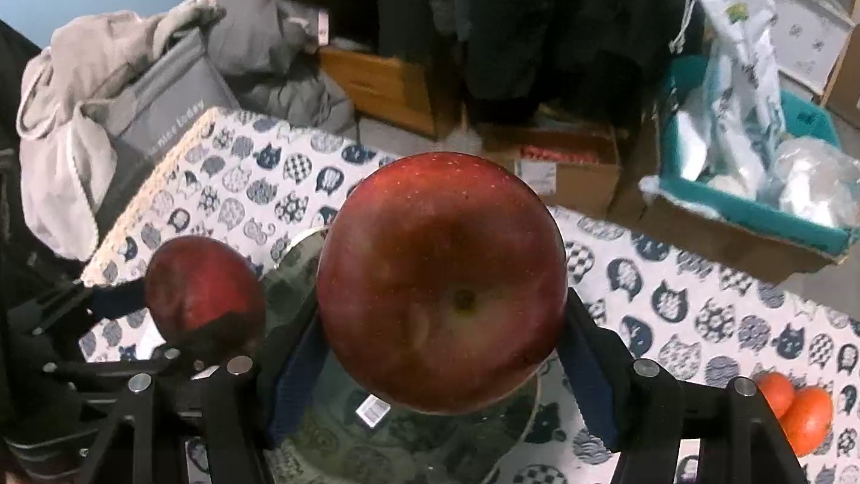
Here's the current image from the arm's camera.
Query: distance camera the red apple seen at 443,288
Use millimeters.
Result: 88 millimeters
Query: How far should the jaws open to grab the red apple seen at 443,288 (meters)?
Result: 0.067 meters
